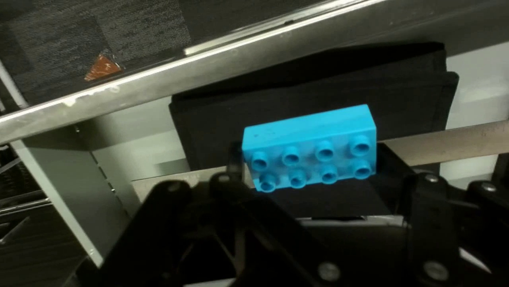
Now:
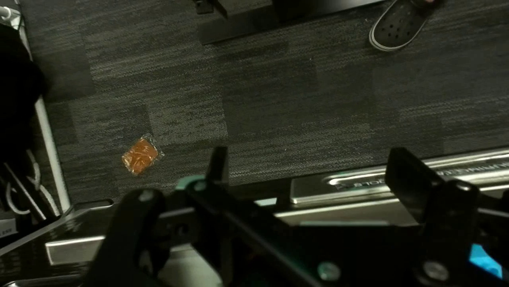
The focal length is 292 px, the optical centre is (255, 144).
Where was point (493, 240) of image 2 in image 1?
on the gripper
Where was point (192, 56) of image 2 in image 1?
out of view
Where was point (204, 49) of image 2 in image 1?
out of view
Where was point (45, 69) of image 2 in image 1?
out of view
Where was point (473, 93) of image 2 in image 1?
out of view
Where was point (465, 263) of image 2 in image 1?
on the gripper
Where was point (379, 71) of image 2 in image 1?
out of view
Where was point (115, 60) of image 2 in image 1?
out of view
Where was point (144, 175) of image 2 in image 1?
hidden
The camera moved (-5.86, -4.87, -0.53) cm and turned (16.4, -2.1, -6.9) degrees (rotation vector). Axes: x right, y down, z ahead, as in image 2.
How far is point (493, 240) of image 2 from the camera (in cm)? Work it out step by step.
In image 1: it moves with the camera, so can't triangulate
Estimated depth: about 11.4 cm
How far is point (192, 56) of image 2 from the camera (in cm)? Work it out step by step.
In image 1: out of view, so can't triangulate
Estimated depth: about 113.0 cm
